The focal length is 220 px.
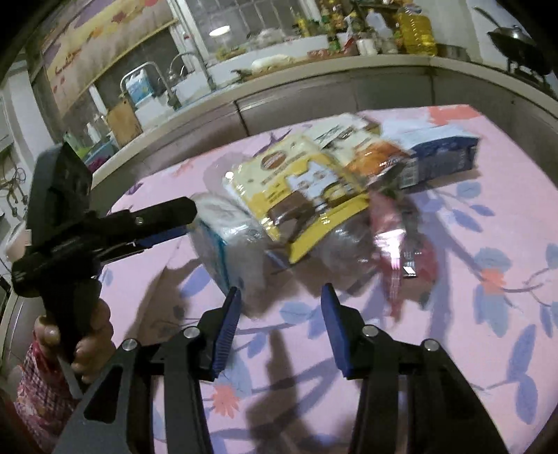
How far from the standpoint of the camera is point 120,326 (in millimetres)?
209

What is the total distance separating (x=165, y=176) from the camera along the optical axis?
0.516m

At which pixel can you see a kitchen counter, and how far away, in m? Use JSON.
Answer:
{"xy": [313, 70], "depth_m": 0.497}

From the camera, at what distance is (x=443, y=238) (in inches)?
5.69

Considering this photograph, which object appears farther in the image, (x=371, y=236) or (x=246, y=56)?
(x=246, y=56)

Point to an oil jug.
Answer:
(418, 28)

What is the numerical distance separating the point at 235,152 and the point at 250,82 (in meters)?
0.290

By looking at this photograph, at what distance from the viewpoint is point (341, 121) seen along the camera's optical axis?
0.215 meters

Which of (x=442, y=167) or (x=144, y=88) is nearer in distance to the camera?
(x=442, y=167)

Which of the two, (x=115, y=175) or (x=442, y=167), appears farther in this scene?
(x=115, y=175)

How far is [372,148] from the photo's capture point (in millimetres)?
159

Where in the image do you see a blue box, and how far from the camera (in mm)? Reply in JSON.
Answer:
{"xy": [440, 153], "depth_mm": 155}

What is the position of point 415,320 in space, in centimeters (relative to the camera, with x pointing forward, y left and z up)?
(11.8, -9.3, -5.6)

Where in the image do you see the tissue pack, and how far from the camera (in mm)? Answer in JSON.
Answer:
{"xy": [226, 227], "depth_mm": 141}

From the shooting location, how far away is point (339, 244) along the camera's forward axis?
128 mm

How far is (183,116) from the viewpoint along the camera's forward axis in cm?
54.1

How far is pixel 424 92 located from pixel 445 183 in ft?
2.387

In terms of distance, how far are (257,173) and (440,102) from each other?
2.887 feet

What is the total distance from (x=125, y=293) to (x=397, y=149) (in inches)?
14.59

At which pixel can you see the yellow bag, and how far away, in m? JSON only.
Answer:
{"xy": [307, 181], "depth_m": 0.140}

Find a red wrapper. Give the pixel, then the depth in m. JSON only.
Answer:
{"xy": [400, 244], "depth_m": 0.117}

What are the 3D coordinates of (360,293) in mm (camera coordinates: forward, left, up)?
(147, -59, -40)

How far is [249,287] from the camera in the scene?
0.152 meters
